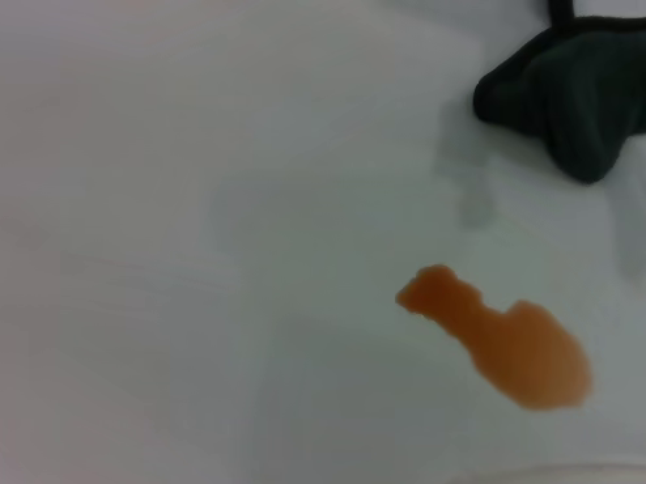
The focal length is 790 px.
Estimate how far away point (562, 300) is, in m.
0.321
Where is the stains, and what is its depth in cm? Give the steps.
Location: (506, 343)
Edge pixels: (426, 266), (581, 401)
Apparent size = √((581 - 426)² + (401 - 266)²) = 206 px
Physical size ≈ 8.0 cm
Distance = focal length × physical size / apparent size = 790 × 8.0 / 206 = 30.7 cm
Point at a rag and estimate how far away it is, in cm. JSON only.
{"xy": [604, 85], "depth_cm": 35.4}
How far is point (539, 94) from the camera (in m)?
0.346
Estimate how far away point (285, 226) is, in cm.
32.0
